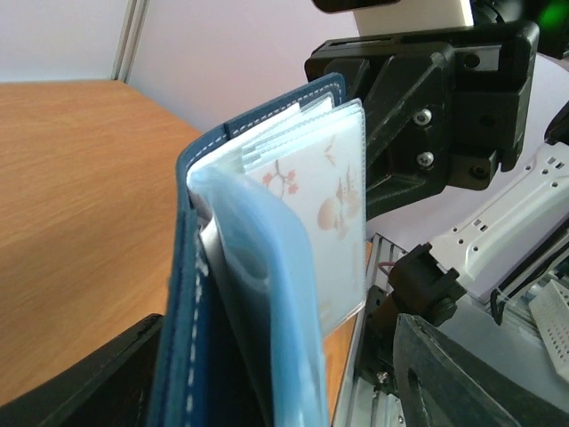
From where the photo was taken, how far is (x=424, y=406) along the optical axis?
65 mm

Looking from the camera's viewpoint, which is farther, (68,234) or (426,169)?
(68,234)

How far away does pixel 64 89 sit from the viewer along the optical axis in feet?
2.184

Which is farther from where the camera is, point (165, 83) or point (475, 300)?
point (165, 83)

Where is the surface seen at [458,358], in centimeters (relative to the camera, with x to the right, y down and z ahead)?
(3.5, 2.9, 6.8)

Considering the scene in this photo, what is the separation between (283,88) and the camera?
731mm

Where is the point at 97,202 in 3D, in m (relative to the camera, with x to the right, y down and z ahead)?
(-0.248, -0.011, 0.466)

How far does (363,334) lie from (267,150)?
0.453 metres

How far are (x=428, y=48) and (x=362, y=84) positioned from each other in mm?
28

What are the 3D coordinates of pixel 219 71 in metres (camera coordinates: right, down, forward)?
(-0.138, -0.306, 0.764)

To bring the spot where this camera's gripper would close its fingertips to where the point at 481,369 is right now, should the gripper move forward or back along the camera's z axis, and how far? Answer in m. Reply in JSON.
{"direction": "back", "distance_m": 0.031}

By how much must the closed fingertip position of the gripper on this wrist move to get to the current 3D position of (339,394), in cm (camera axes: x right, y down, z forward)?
(6.6, 17.9, 30.5)

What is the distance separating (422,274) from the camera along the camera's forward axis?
17.39 inches

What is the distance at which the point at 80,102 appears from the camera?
2.141 ft

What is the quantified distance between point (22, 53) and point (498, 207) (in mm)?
799

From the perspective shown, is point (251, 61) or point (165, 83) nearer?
point (251, 61)

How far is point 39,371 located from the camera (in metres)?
0.282

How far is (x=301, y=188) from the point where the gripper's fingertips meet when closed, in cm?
4.3

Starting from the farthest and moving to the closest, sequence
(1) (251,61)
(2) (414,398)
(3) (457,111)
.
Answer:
(1) (251,61) → (3) (457,111) → (2) (414,398)

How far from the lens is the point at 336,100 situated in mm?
128

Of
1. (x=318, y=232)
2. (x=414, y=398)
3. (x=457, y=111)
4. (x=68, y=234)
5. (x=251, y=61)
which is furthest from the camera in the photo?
(x=251, y=61)

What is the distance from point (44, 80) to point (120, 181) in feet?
1.157

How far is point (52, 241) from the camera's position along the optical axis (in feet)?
1.265

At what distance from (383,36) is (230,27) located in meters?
0.658

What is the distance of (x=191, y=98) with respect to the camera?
0.806 metres

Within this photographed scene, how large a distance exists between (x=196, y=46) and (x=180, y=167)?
78.3cm

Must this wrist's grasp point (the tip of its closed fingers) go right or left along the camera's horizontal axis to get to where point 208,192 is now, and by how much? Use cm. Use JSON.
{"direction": "left", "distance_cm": 1.7}
